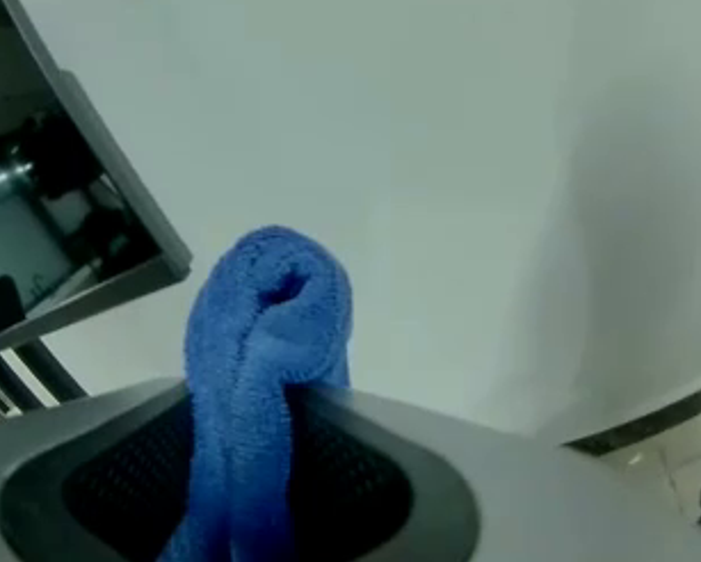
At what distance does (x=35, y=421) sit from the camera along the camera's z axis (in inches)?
2.24

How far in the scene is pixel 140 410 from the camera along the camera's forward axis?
0.244 feet

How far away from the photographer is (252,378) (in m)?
0.092

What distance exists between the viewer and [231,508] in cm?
9.5

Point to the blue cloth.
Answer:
[261,323]

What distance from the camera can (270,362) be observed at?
9.4 cm
